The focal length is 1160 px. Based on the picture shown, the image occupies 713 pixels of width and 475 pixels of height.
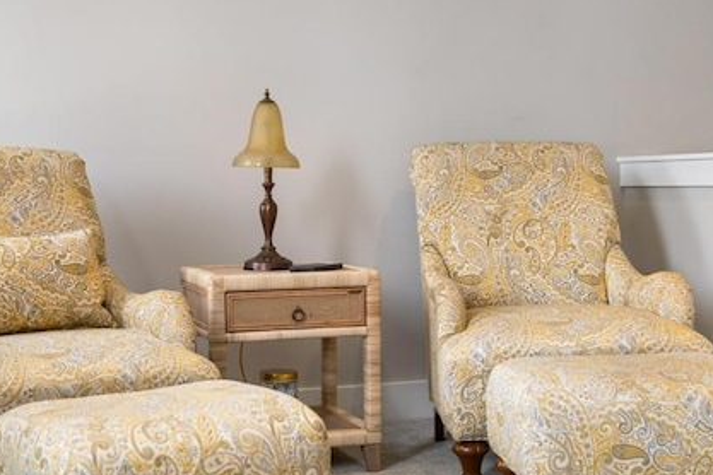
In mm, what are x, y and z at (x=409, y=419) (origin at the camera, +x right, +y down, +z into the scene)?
(185, 637, 4069)

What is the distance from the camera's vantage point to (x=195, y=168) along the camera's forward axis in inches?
151

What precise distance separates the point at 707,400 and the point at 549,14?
2009 mm

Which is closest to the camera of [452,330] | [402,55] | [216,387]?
[216,387]

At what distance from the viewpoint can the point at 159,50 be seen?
12.4 feet

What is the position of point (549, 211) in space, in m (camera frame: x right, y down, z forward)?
(0.61, -0.08, 3.76)

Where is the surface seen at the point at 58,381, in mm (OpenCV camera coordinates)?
(-670, 325, 2585)

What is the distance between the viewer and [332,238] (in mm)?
3986

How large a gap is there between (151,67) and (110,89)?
0.50ft

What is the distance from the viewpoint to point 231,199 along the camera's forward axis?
3.87 meters

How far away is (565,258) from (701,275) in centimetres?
55

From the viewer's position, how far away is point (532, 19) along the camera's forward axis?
4.21 m

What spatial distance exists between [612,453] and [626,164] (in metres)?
1.90

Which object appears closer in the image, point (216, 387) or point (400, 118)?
point (216, 387)

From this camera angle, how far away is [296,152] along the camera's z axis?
394 centimetres

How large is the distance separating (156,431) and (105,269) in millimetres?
1269

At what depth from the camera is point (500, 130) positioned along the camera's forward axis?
4.19 m

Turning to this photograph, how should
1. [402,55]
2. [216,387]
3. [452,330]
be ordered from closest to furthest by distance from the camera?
[216,387]
[452,330]
[402,55]

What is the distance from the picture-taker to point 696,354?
115 inches

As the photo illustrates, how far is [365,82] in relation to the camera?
4.01m

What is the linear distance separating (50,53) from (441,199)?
132 cm

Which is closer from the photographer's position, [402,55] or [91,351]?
[91,351]

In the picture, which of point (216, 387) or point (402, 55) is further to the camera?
point (402, 55)
